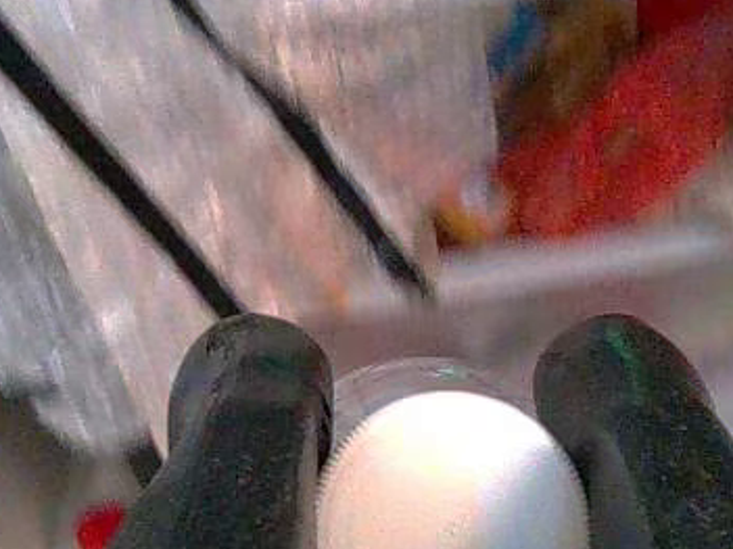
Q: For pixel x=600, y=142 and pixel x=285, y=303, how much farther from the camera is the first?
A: ~0.211 metres
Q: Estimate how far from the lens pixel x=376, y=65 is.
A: ~0.343 metres
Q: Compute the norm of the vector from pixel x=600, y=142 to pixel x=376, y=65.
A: ~0.239 metres
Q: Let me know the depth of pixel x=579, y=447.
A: ~0.083 metres
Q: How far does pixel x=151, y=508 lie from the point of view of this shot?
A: ~0.067 metres
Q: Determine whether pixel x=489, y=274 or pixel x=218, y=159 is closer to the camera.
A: Pixel x=218, y=159
